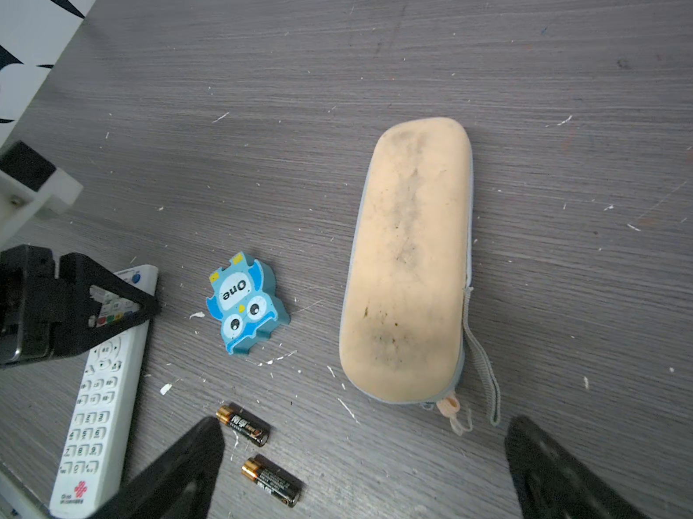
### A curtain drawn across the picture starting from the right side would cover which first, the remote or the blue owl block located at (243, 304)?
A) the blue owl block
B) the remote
A

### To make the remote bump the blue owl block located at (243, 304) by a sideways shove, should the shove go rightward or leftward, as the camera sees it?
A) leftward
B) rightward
B

